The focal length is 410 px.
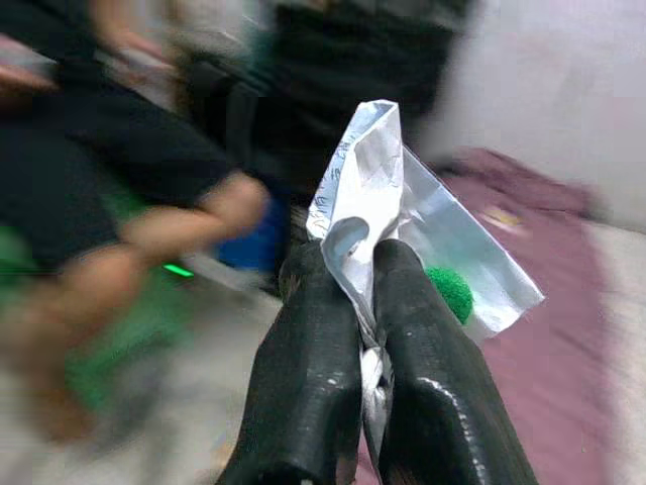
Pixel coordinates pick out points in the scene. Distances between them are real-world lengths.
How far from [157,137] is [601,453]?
90.9 cm

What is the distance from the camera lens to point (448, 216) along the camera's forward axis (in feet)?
0.375

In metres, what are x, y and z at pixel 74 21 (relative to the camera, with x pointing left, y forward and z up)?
(0.507, 0.841, 0.444)

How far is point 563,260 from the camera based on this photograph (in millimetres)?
880

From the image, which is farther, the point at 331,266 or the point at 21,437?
the point at 21,437

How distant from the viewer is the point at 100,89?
849 millimetres

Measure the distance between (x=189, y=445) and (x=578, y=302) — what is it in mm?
837

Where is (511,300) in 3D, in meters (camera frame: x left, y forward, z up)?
(-0.051, 0.111, -0.017)

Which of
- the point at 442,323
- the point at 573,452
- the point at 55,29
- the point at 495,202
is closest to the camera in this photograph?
the point at 442,323

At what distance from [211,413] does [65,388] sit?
0.314m

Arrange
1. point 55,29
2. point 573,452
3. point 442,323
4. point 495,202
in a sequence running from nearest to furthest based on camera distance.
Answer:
point 442,323 < point 573,452 < point 55,29 < point 495,202

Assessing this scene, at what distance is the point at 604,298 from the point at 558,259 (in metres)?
0.112

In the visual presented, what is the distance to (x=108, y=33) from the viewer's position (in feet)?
2.971

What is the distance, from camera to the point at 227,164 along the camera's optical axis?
0.905 metres

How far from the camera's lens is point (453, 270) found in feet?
0.370

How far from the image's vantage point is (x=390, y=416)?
0.199 feet

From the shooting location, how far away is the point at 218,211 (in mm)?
879

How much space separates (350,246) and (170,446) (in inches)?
38.09

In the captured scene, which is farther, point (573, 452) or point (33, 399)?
point (33, 399)

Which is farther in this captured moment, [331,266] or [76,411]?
[76,411]

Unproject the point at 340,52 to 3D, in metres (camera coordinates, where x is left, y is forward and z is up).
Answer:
(-0.045, 0.972, 0.442)

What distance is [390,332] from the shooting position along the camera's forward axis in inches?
2.49

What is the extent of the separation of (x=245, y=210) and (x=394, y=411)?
87.1cm
